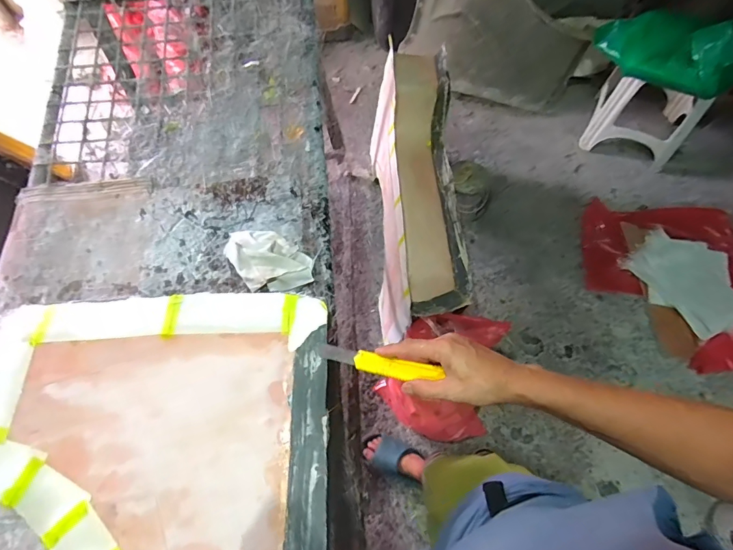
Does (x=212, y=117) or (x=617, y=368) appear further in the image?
(x=617, y=368)

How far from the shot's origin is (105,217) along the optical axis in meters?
0.814

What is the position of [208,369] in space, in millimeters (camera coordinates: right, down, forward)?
(-206, 123, 538)

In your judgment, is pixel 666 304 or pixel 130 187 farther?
pixel 666 304

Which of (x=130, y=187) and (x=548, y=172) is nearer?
(x=130, y=187)

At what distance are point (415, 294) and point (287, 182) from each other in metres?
0.424

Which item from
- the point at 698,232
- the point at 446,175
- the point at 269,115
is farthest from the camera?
the point at 698,232

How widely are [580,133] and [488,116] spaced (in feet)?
1.256

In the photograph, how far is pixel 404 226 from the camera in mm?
1117

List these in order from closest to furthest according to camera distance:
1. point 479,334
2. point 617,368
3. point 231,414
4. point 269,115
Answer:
point 231,414 < point 269,115 < point 479,334 < point 617,368

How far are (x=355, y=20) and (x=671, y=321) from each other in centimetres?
180.4

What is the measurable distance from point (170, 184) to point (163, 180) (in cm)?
1.9

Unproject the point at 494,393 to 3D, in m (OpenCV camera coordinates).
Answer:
(0.132, 0.121, 0.426)

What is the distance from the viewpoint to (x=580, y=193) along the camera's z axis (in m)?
1.676

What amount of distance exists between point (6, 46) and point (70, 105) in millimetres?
1749

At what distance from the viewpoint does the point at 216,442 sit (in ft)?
1.638

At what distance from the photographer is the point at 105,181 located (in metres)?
0.847

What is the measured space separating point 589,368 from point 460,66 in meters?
1.246

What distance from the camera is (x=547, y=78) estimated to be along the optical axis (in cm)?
166.3

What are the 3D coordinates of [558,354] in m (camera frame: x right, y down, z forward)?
(0.645, 0.266, 1.393)

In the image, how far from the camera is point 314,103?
0.898 meters

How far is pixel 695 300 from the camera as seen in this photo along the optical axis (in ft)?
4.691

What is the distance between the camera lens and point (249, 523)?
0.460 meters
